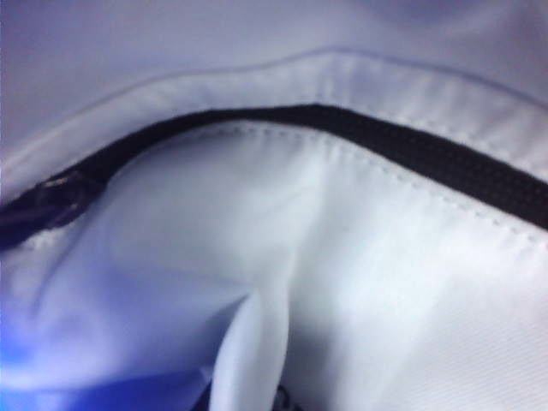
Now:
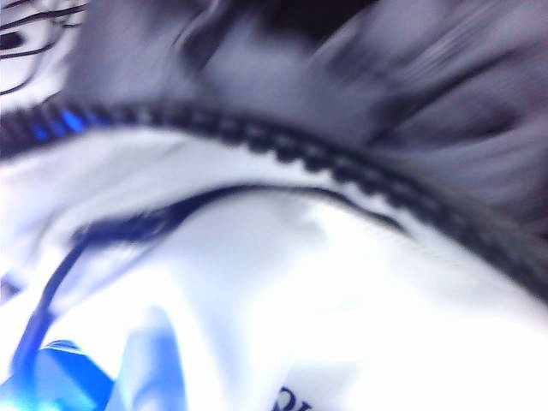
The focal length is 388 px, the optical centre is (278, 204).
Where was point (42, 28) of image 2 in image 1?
out of view
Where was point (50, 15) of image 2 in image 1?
out of view
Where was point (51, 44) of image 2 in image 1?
out of view
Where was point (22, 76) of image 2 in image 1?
out of view
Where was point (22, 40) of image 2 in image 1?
out of view
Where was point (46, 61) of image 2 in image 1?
out of view
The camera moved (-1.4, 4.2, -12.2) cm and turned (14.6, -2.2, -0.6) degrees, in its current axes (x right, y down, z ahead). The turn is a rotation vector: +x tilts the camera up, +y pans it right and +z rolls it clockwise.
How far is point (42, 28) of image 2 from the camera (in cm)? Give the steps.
In image 1: out of view, so can't triangulate
Depth by eye ≈ 51.0 cm
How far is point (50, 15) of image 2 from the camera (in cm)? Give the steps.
In image 1: out of view, so can't triangulate
Depth by eye ≈ 51.8 cm
